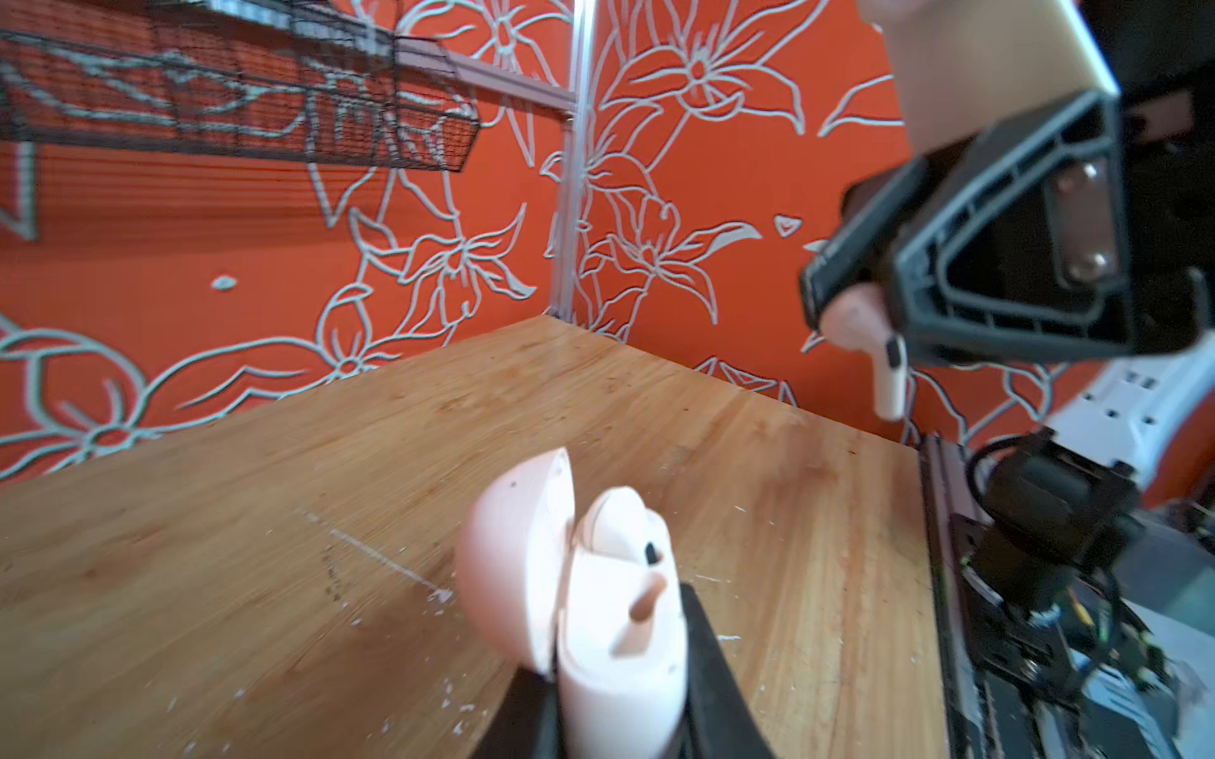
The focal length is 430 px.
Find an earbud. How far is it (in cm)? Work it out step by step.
Position in the image: (614, 533)
Edges: (578, 539), (646, 522)
Size in the image = sqrt((646 - 578)**2 + (539 - 522)**2) = 70 px
True size ~ 1.4 cm
Distance from the camera = focal length * true size / size in the image = 430 * 1.4 / 70 = 8.6 cm
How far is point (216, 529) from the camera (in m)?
0.35
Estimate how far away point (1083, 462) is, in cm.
34.9
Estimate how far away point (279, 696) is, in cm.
25.6
